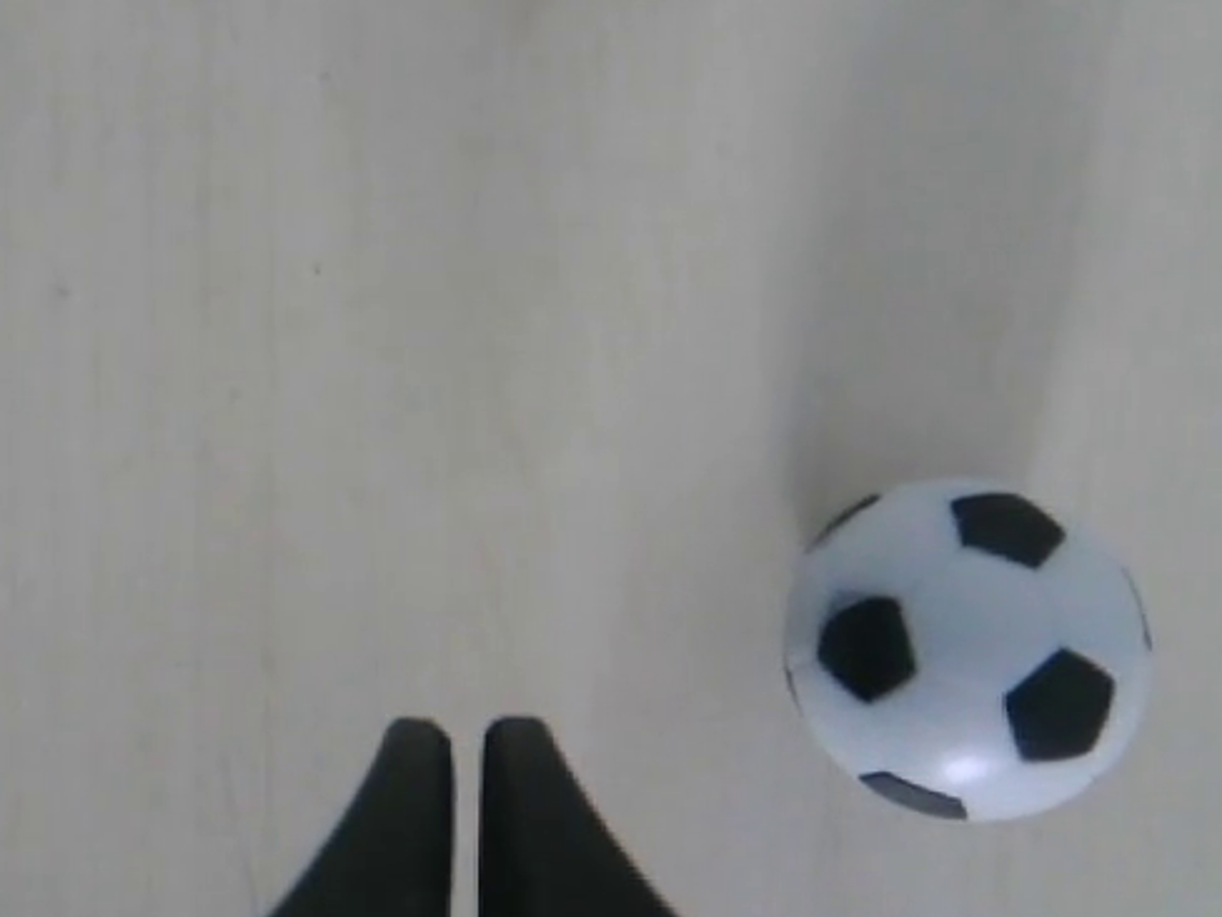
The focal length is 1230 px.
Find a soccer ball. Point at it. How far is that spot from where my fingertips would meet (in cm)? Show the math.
Where the fingertips would meet: pixel (476, 808), depth: about 12.0 cm
Soccer ball: pixel (967, 637), depth: about 11.3 cm
Forward = object depth - fingertip depth = 11.3 - 12.0 = -0.7 cm
Right of the fingertips: about 4.5 cm
Down from the fingertips: about -1.8 cm
Straight-line distance = sqrt(forward^2 + right^2 + down^2) = sqrt((-0.7)^2 + 4.5^2 + (-1.8)^2) = 4.9 cm
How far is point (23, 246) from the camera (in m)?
0.132
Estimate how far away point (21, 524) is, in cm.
13.6
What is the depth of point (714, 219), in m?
0.139
